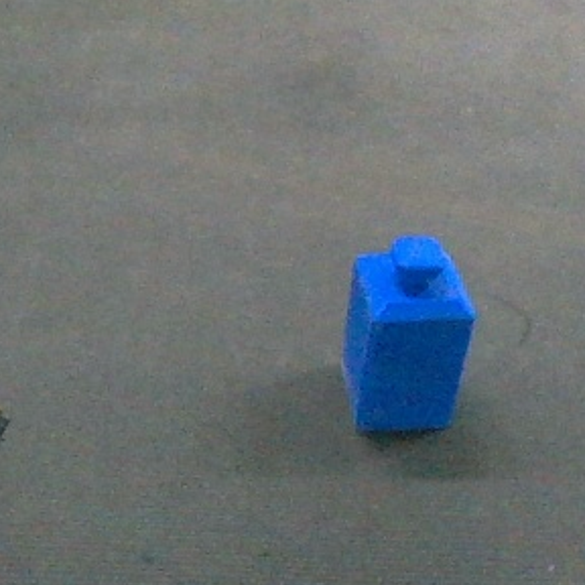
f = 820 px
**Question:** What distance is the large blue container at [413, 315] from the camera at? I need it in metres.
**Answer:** 0.347

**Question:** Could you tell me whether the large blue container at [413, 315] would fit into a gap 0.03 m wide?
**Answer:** no

